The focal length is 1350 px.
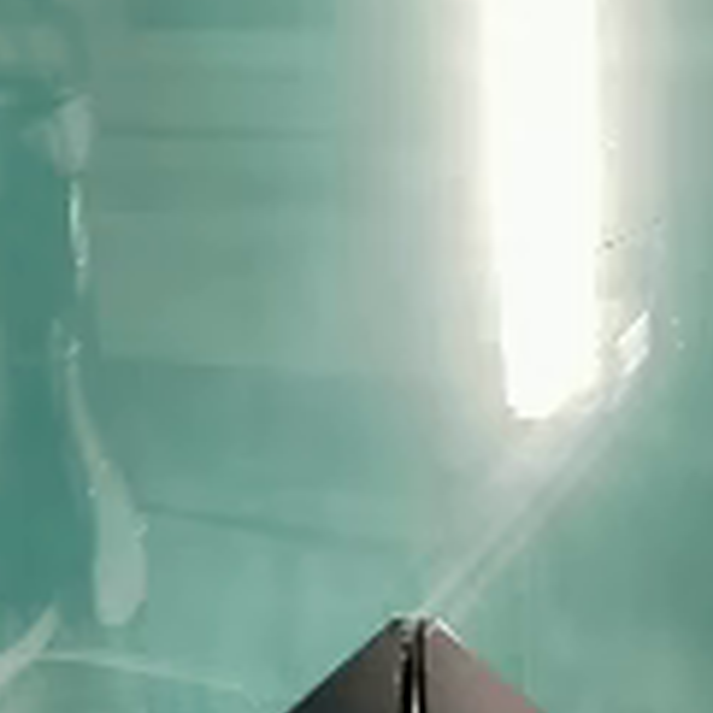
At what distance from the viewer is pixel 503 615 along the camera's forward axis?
0.308 metres

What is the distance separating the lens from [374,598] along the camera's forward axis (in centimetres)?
32.1

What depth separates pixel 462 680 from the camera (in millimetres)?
168

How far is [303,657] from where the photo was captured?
0.337 meters

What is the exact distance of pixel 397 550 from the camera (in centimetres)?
31.4

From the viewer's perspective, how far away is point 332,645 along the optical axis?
331mm

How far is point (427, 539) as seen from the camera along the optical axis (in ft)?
1.015

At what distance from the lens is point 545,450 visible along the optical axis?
11.36 inches

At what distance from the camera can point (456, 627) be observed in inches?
12.36
